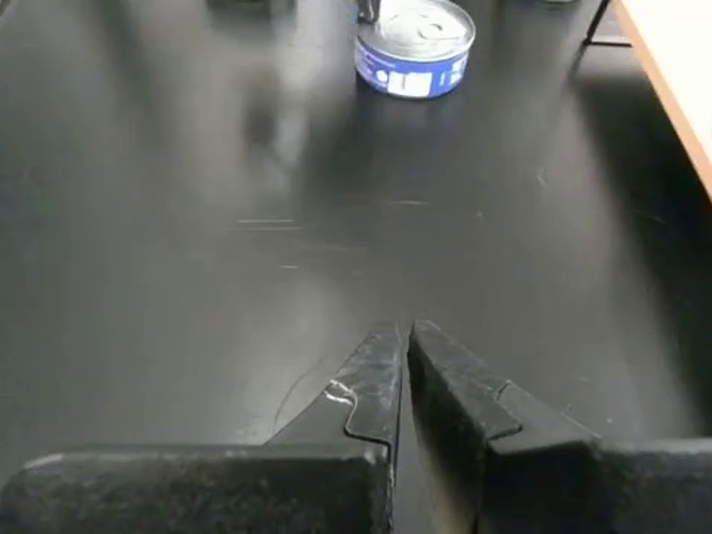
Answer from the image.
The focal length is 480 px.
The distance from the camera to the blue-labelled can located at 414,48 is 13 in.
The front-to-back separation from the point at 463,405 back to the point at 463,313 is 7 in.
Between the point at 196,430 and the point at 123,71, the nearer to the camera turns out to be the point at 196,430.
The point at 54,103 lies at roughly 13 in from the camera.
